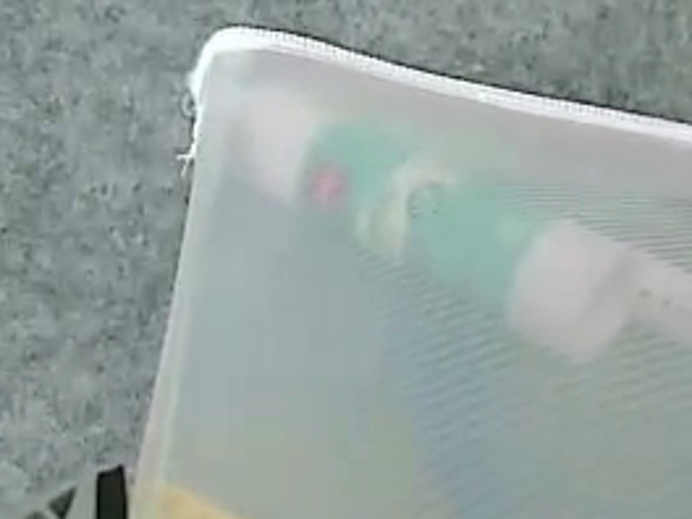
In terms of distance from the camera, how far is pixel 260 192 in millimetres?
184

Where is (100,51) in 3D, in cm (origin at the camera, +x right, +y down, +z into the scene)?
(-4.8, -4.1, 23.0)

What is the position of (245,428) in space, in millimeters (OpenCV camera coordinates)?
(-15, 26, 179)

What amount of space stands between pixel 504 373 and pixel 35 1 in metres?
0.113

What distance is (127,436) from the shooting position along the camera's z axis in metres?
0.243

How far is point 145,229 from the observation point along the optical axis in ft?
0.782

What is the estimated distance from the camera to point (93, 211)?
0.235 m

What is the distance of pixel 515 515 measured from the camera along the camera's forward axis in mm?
192

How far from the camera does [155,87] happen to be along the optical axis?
23.4 cm

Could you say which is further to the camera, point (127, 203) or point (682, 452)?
point (127, 203)

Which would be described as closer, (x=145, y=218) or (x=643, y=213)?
(x=643, y=213)

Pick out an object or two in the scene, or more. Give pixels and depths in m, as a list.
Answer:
- green-and-white stick (452, 229): 0.197 m

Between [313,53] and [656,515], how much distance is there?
0.350ft

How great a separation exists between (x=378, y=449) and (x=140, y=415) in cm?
7.0

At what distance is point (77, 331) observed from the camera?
9.41 inches

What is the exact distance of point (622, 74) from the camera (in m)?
0.255
